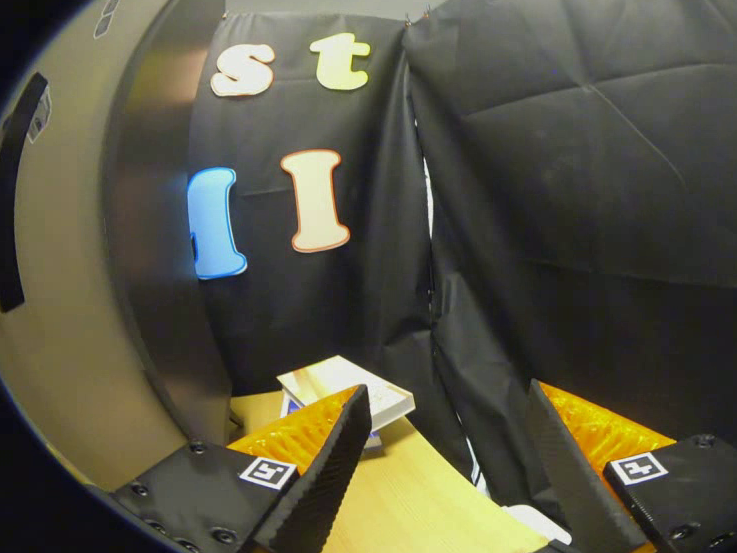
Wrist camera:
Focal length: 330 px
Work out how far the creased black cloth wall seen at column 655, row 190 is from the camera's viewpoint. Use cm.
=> The creased black cloth wall seen at column 655, row 190 sits about 28.9 centimeters away.
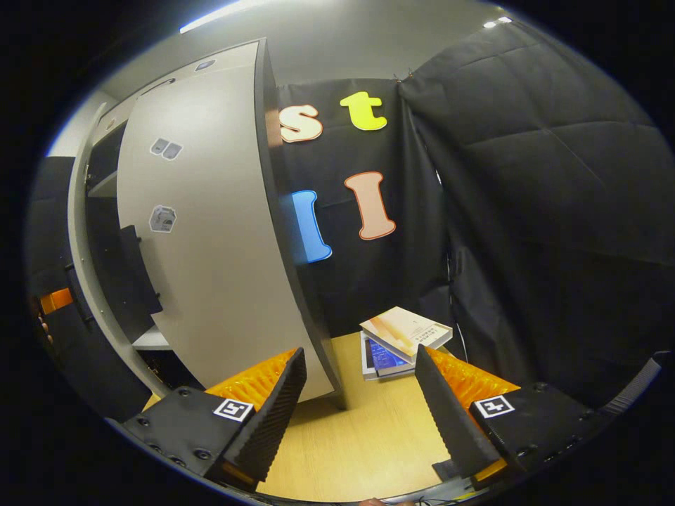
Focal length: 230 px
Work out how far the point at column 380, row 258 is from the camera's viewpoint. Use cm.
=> The point at column 380, row 258 sits about 85.2 centimeters away.
